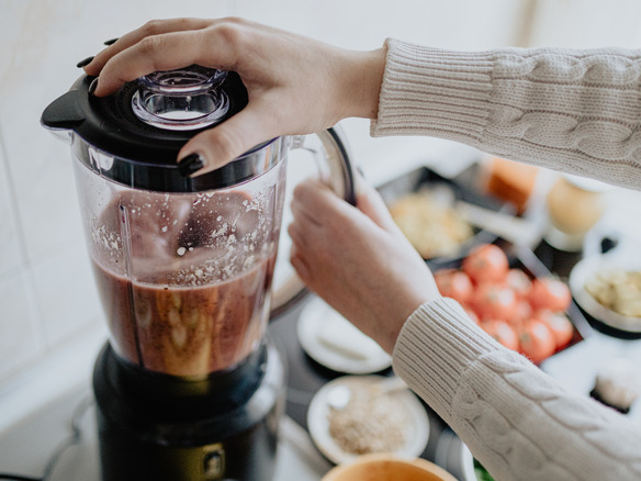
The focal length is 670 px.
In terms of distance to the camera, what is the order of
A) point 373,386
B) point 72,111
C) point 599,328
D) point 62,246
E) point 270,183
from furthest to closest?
point 599,328, point 373,386, point 62,246, point 270,183, point 72,111

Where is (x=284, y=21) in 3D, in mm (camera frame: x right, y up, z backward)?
(-46, 279, -845)

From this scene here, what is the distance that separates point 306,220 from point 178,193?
0.73 ft

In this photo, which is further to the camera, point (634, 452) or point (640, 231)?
point (640, 231)

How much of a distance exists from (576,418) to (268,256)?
0.29 m

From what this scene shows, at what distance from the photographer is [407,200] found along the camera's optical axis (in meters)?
1.22

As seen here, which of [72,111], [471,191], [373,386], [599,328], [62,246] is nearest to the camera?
[72,111]

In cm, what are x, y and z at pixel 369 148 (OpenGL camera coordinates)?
(9, 17, -121)

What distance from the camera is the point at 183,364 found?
60 cm

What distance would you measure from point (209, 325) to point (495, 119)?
1.04 feet

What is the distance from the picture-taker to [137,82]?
50 centimetres

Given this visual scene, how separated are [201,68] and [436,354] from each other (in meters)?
0.31

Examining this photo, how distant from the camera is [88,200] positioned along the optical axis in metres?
0.56

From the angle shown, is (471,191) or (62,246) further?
(471,191)

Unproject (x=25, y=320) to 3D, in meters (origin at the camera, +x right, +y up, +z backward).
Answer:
(-0.35, -0.09, -0.77)

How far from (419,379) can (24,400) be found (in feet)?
1.63

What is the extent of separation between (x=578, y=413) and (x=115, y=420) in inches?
15.4

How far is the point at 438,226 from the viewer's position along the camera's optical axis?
45.4 inches

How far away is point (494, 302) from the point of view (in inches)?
41.4

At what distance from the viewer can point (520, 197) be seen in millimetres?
1240

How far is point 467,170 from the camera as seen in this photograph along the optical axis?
1.34 m

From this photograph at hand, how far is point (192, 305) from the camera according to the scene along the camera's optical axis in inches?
22.3

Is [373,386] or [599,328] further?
[599,328]
